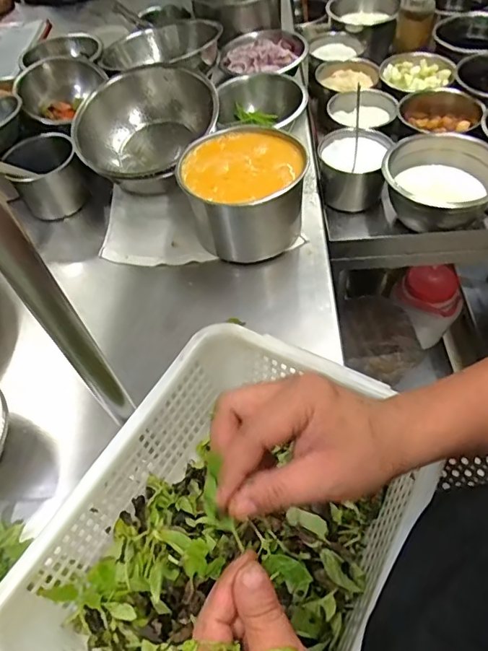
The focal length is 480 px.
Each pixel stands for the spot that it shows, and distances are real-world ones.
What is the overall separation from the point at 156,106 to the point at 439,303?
78.8 centimetres

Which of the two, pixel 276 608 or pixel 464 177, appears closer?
pixel 276 608

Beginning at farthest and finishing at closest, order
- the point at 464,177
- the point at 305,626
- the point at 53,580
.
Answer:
the point at 464,177 > the point at 53,580 > the point at 305,626

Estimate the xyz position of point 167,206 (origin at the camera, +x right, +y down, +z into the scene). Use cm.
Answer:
(-12.4, -19.3, 77.9)

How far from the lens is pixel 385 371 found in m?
1.046

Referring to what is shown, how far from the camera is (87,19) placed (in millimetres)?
1299

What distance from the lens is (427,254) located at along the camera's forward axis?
742mm

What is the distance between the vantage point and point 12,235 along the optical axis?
0.276 meters

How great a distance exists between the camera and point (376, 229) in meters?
0.805

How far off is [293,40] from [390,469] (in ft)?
3.008

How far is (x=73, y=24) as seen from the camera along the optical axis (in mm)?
1295

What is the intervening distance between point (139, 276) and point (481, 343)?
1.027 meters

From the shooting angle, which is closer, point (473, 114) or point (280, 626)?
point (280, 626)

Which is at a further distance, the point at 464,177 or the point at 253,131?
the point at 464,177

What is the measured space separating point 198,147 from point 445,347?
957mm

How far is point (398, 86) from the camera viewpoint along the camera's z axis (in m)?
0.877

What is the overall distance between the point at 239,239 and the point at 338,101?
384mm

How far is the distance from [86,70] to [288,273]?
505mm

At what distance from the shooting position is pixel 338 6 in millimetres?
1070

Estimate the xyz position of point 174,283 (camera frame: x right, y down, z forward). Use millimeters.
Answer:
(-100, -61, 691)

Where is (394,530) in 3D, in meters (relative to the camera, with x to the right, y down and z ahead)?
(0.124, 0.169, 0.397)

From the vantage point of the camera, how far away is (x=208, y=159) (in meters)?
0.667

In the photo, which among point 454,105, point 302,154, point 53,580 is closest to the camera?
point 53,580
